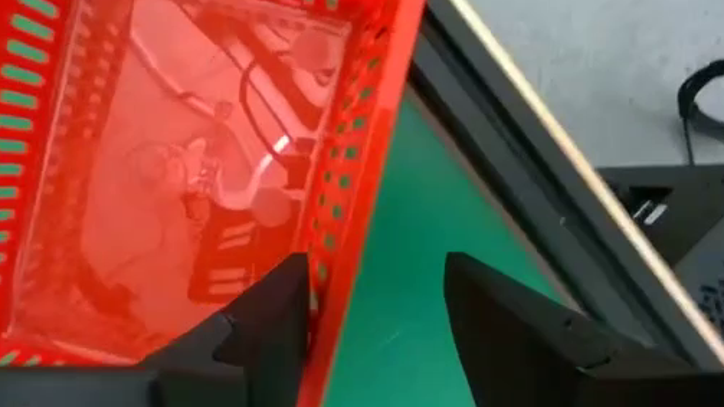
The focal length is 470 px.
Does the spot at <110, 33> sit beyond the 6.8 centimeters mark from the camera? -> Yes
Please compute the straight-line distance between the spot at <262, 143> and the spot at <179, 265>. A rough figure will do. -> Roughly 5 centimeters
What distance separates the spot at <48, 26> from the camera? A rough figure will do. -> Roughly 13 centimeters
